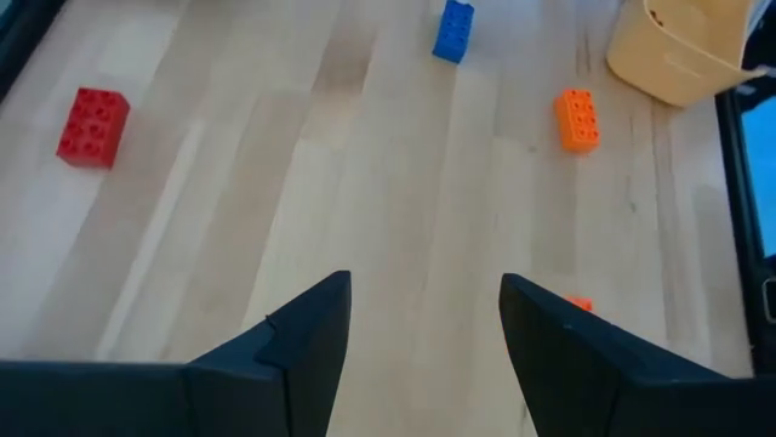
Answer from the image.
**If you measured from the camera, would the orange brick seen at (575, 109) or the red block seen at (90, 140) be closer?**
red block

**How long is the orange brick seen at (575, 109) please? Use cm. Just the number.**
6.8

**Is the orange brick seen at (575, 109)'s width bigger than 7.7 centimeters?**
no

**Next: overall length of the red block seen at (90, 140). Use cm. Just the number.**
6.6

